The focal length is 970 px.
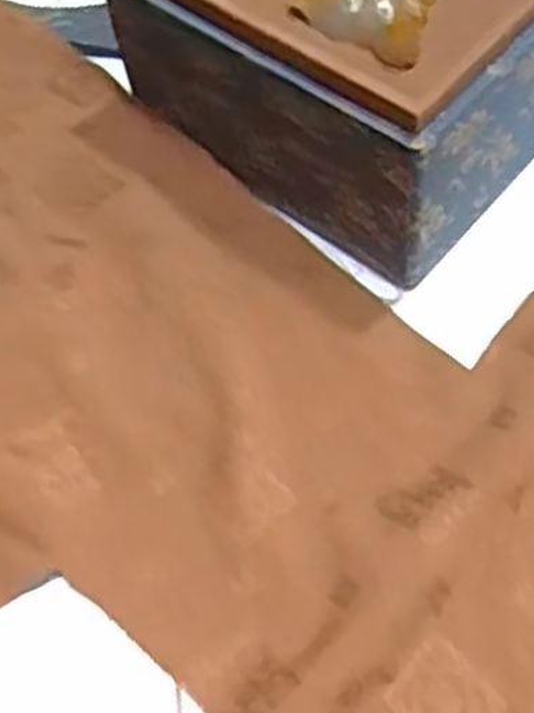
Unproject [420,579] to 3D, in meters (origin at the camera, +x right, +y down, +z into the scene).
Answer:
(0.054, 0.077, 0.344)

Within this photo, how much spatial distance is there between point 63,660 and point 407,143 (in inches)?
8.61

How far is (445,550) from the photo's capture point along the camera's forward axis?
34.8 centimetres

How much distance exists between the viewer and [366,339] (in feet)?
1.354

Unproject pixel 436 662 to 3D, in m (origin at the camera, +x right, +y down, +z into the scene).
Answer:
(0.056, 0.101, 0.328)

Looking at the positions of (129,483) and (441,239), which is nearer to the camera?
(129,483)

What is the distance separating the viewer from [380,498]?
36.4 cm

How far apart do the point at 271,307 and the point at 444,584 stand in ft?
0.464

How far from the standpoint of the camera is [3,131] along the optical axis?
458 mm

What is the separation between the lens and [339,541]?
356 millimetres

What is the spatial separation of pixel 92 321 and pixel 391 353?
123 mm

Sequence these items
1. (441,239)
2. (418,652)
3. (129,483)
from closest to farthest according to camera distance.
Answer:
(418,652) → (129,483) → (441,239)

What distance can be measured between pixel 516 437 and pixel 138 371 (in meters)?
0.150

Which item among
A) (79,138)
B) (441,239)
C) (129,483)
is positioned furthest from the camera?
(79,138)

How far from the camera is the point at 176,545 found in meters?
0.365

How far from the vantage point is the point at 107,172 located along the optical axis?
452mm

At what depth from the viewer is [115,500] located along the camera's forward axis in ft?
1.222

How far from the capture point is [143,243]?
1.403ft

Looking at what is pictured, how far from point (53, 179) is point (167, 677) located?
0.220 m

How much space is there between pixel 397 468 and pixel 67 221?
0.177 meters

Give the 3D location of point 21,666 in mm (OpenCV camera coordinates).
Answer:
(-84, 106, 355)

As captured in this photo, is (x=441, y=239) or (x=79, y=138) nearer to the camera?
(x=441, y=239)

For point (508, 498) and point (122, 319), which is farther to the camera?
point (122, 319)
